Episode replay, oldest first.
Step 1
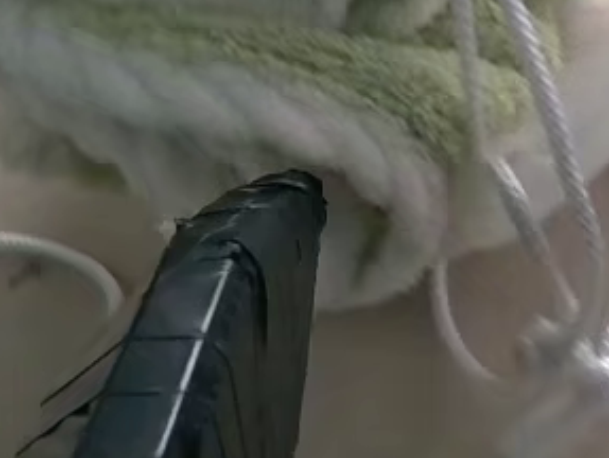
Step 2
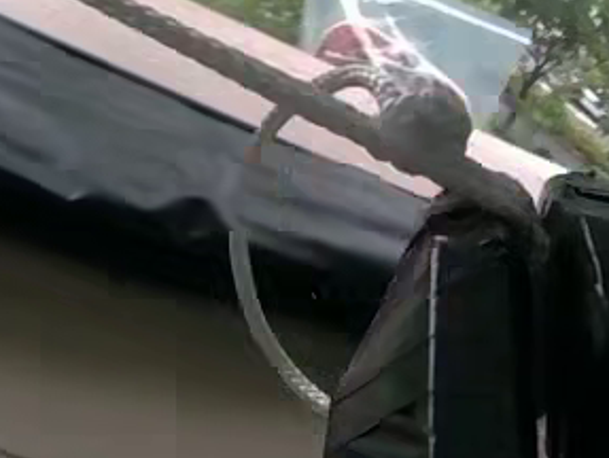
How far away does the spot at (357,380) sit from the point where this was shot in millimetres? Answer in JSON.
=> {"value_mm": 70}
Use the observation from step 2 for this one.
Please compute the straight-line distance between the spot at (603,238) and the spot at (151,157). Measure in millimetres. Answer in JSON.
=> {"value_mm": 379}
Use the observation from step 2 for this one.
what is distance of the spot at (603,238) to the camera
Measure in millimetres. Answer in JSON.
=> {"value_mm": 72}
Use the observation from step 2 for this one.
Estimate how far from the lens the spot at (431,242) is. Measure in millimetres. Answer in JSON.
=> {"value_mm": 78}
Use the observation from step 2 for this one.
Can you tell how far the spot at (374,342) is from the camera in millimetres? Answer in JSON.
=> {"value_mm": 72}
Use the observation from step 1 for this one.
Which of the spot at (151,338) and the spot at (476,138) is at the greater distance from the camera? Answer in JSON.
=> {"value": "spot at (476,138)"}
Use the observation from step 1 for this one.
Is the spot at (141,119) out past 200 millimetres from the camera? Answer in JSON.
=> {"value": false}
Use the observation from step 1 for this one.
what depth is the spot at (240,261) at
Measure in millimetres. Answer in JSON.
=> {"value_mm": 76}
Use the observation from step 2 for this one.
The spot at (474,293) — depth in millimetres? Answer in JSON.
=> {"value_mm": 70}
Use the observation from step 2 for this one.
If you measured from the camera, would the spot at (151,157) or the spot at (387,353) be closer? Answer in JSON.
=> {"value": "spot at (387,353)"}
